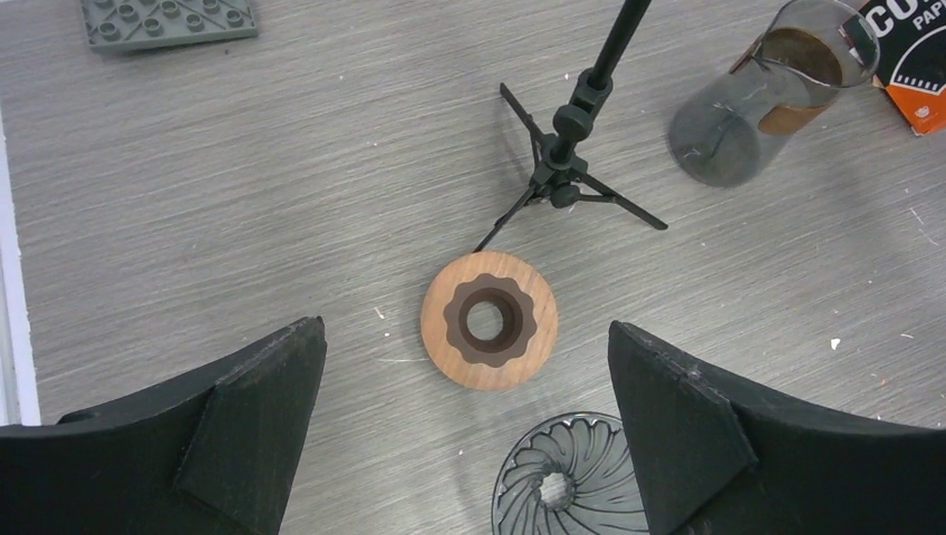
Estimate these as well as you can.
How far past the fingertips, in the pointing direction, is the microphone tripod? Roughly is fine.
19 centimeters
What direction, left or right, puts the gripper in line with the microphone tripod?
right
